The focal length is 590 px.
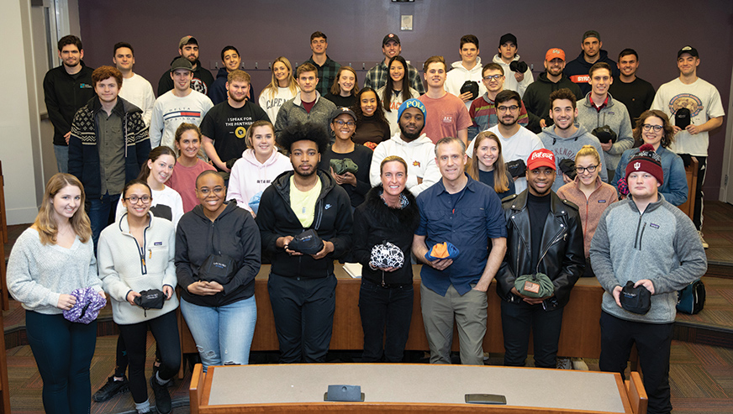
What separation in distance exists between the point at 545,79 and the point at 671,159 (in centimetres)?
175

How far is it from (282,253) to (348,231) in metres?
0.40

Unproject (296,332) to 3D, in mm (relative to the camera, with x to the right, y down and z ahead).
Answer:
(-404, 725, 3367)

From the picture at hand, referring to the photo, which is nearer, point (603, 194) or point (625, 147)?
point (603, 194)

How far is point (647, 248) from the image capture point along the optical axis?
3.02 m

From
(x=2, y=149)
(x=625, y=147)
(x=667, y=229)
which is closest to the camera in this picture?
(x=667, y=229)

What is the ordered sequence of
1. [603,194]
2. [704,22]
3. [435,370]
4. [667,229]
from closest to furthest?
[435,370] → [667,229] → [603,194] → [704,22]

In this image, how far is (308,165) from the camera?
3283mm

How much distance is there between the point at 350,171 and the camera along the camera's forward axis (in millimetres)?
4125

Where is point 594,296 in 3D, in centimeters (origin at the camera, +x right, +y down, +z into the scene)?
(139, 55, 357)

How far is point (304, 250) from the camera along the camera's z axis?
10.2 feet

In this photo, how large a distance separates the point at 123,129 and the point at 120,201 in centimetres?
112

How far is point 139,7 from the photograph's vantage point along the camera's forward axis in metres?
7.95

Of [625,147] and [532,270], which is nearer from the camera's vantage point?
[532,270]

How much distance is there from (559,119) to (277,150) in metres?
2.15

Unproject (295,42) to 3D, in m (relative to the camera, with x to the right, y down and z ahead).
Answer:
(-0.99, -2.29, 8.12)

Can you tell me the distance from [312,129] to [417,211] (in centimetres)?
75

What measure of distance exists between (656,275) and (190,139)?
3.05m

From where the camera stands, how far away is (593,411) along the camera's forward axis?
219 centimetres

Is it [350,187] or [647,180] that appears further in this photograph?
[350,187]

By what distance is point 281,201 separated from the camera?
10.8 ft

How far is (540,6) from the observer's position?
7.99 metres

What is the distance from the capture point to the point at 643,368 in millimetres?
3133
